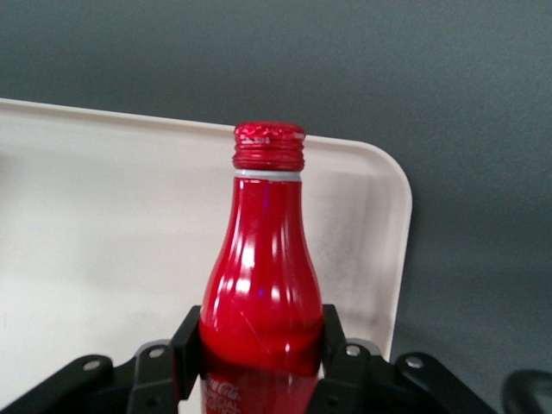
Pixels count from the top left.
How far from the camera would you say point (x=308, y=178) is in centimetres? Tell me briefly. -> Estimated at 20.8 cm.
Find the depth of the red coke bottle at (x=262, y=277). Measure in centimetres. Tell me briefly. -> That's 11.5 cm.
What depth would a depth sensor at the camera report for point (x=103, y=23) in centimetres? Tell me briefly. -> Approximately 23.0 cm.
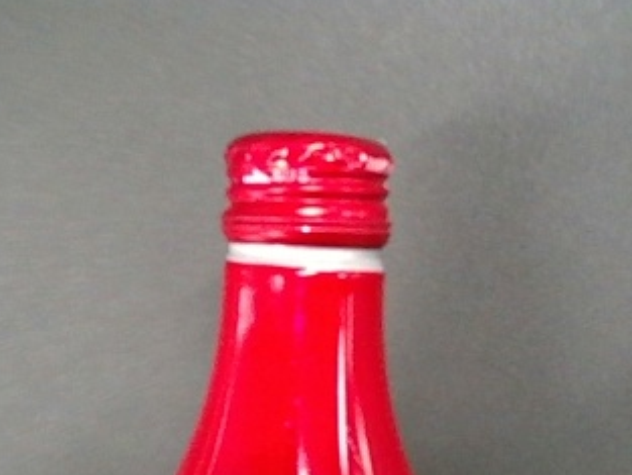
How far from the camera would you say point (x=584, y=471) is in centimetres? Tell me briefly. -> Estimated at 18.6 cm.
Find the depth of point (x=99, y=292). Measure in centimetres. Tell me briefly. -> That's 19.5 cm.
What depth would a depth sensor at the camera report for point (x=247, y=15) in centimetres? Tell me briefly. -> Approximately 19.2 cm.
